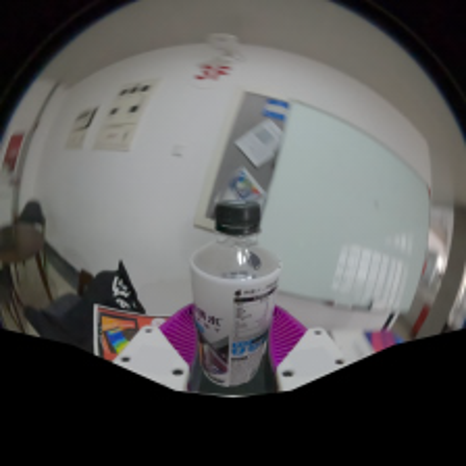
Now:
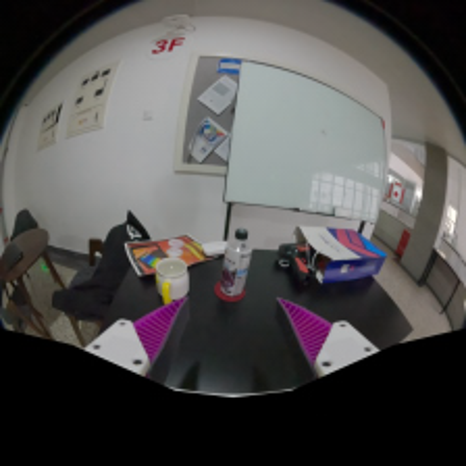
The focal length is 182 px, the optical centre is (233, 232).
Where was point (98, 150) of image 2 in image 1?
[119, 175]
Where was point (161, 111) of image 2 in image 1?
[193, 149]
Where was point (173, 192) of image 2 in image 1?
[188, 248]
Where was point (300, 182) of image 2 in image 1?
[342, 268]
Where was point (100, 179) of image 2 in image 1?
[114, 208]
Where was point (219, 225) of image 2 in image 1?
hidden
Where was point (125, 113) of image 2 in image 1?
[155, 141]
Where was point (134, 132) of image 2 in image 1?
[159, 166]
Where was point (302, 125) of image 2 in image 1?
[354, 194]
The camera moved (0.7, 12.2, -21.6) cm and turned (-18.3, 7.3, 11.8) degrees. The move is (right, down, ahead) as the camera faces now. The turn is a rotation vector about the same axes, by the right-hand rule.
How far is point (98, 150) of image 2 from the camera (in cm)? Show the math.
Match in image 1: (119, 175)
Lens distortion: too large to triangulate
Depth ≈ 109.4 cm
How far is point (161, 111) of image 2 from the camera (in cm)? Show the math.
Match in image 1: (193, 149)
Lens distortion: too large to triangulate
Depth ≈ 105.7 cm
